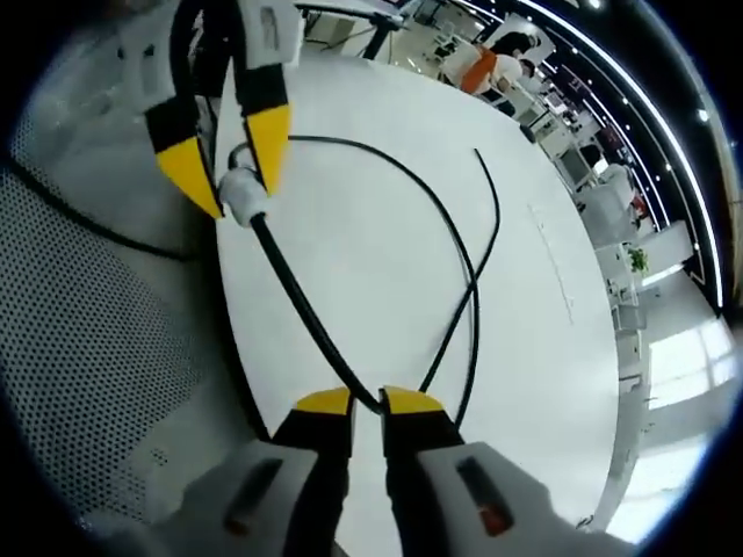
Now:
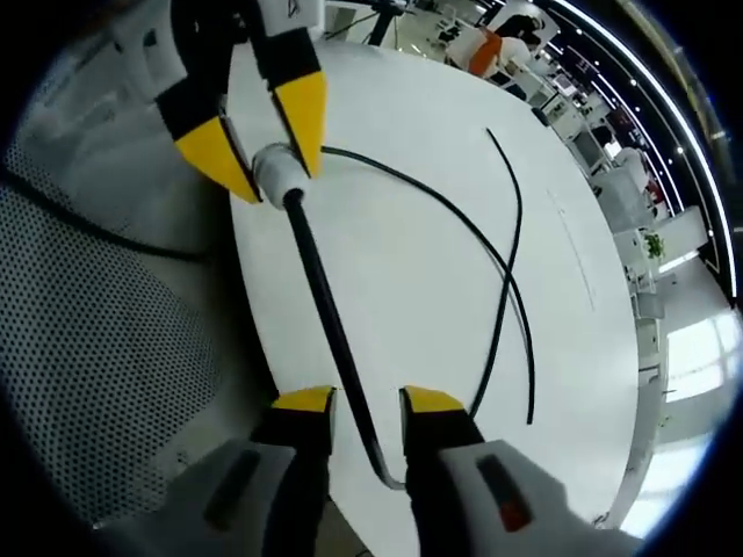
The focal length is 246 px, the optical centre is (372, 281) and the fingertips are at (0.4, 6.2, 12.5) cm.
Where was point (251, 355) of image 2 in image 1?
[227, 356]
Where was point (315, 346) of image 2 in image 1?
[287, 352]
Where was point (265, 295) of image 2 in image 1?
[241, 301]
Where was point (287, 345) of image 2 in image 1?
[261, 348]
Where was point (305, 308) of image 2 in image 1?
[282, 317]
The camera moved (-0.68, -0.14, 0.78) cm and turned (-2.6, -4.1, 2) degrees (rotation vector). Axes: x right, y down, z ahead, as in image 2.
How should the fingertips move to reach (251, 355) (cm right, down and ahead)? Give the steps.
Same point in image 1: (227, 356)
Lens distortion: too large to triangulate
Depth: about 16.2 cm
Right of the camera: about -9.0 cm
Down from the camera: about 5.5 cm
From the fingertips = (right, down, depth) - fingertips = (-9.0, 5.5, 16.2) - (0.4, 6.2, 12.5) = (-9.4, -0.7, 3.7) cm
Would the fingertips close on that exact spot? no
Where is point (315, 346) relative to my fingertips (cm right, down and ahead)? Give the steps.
Same point in image 1: (287, 352)
Lens distortion: small
Without the rotation = (287, 352) rotated by (2.6, 4.1, -2) degrees = (309, 341)
Disparity in x = 309 - 315 = -6 px, too small to triangulate
Depth: about 17.3 cm
Right of the camera: about -4.2 cm
Down from the camera: about 4.8 cm
From the fingertips = (right, down, depth) - fingertips = (-4.2, 4.8, 17.3) - (0.4, 6.2, 12.5) = (-4.6, -1.4, 4.8) cm
Would the fingertips close on that exact spot? no
